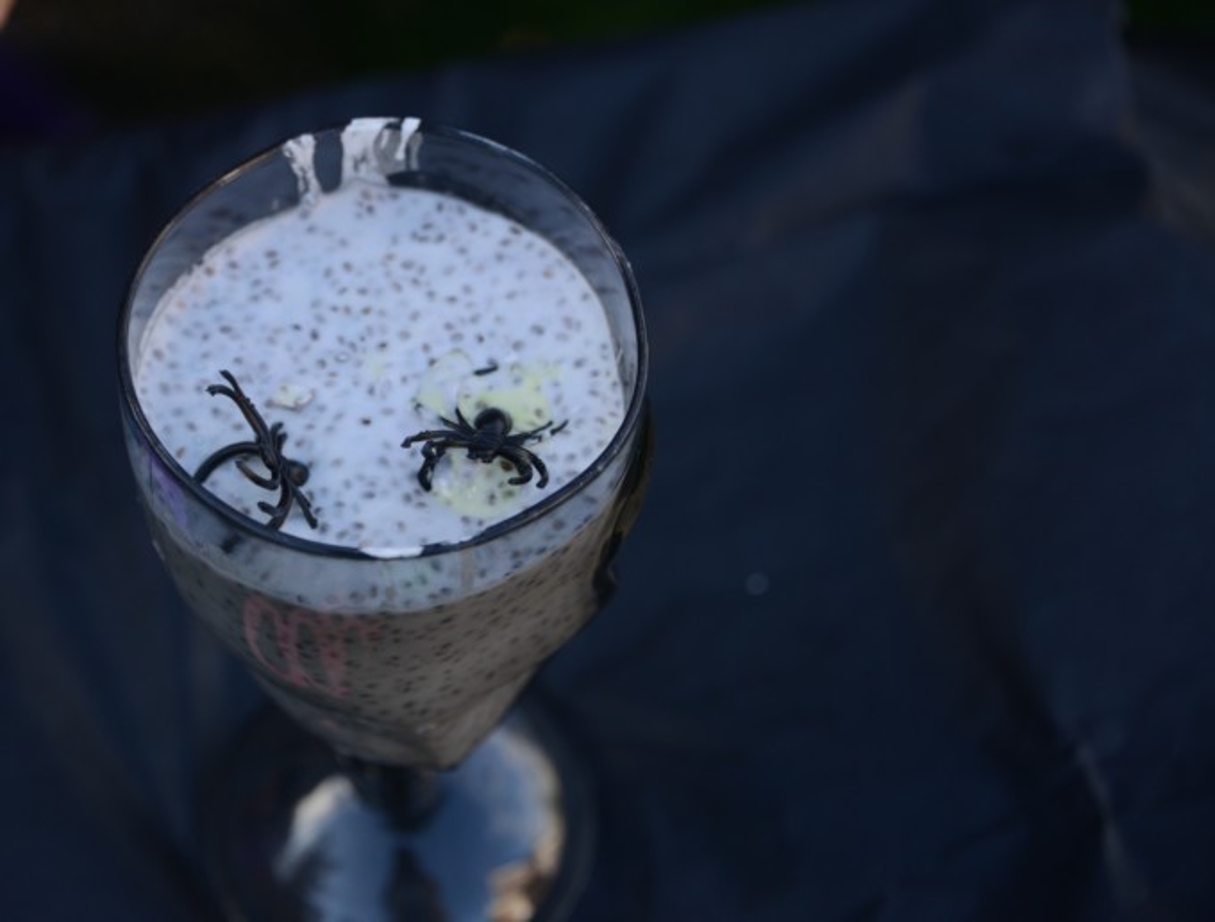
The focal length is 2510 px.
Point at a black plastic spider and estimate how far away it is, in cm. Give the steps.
Location: (483, 444)
Endpoints: (402, 442), (558, 431)
Size in the image = √((558 − 402)² + (442 − 431)²) = 156 px
Physical size ≈ 2.2 cm
Depth = focal length × physical size ÷ size in the image = 2510 × 2.2 ÷ 156 = 35.4 cm
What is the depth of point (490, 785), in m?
0.501
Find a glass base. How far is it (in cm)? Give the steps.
Location: (388, 853)
Endpoints: (206, 835), (592, 831)
Size in the image = √((592 − 206)² + (835 − 831)²) = 386 px
Physical size ≈ 7.5 cm
Depth = focal length × physical size ÷ size in the image = 2510 × 7.5 ÷ 386 = 48.8 cm
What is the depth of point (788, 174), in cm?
52.5
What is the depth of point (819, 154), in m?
0.526
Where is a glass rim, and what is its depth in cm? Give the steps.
Location: (440, 545)
Endpoints: (118, 374), (647, 352)
Size in the image = √((647 − 118)² + (374 − 352)²) = 529 px
Physical size ≈ 7.3 cm
Depth = focal length × physical size ÷ size in the image = 2510 × 7.3 ÷ 529 = 34.6 cm
